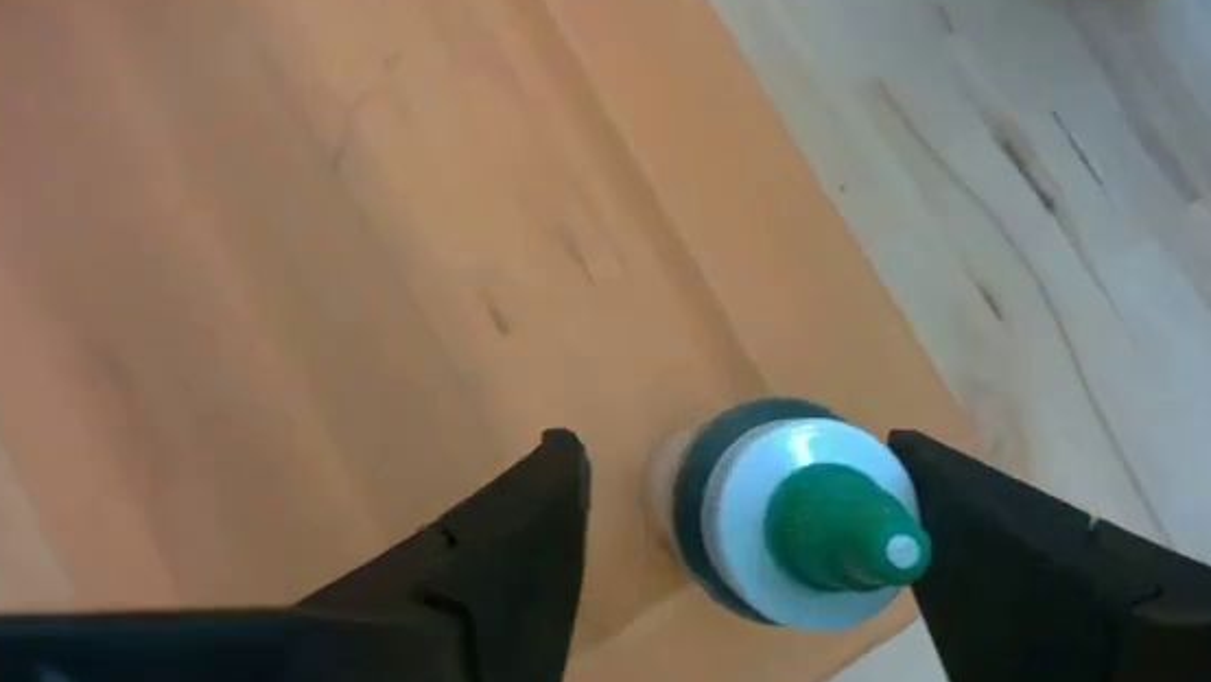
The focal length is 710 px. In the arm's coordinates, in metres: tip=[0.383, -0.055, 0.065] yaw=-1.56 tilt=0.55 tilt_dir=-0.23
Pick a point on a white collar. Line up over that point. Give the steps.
White collar: at (739, 523)
Where the gripper would land: (740, 455)
Offset right in the image ≈ -0.004 m
Offset up in the image ≈ -0.008 m
Image right, in the arm's axes = (cos(yaw), sin(yaw)) = (cos(-1.56), sin(-1.56)) = (0.011, -1.000)
Image up, in the arm's axes = (-sin(yaw), cos(yaw)) = (1.000, 0.011)
Move = offset right * image right + offset up * image up = -0.004 * (0.011, -1.000) + (-0.008) * (1.000, 0.011) = (-0.008, 0.004) m
Goal = tip + move = (0.383, -0.055) + (-0.008, 0.004) = (0.375, -0.051) m
Length of the move = sqrt((-0.008)^2 + 0.004^2) = 0.009 m
Already lined up (within 0.02 m)? 0.009 < 0.02, so yes
